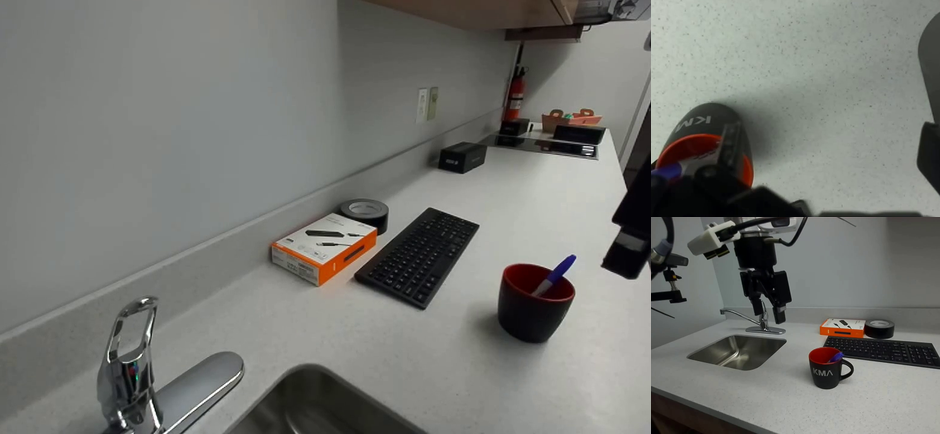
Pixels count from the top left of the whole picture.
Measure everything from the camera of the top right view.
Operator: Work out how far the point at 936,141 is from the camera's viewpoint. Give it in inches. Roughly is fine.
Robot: Roughly 6 inches.
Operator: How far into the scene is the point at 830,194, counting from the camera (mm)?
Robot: Roughly 448 millimetres.
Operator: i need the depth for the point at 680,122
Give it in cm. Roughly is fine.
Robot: Roughly 34 centimetres.
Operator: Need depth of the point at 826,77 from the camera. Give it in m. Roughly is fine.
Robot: Roughly 0.38 metres.
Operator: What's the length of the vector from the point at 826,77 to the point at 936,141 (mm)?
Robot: Roughly 232 millimetres.
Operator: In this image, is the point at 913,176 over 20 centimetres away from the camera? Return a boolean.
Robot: True
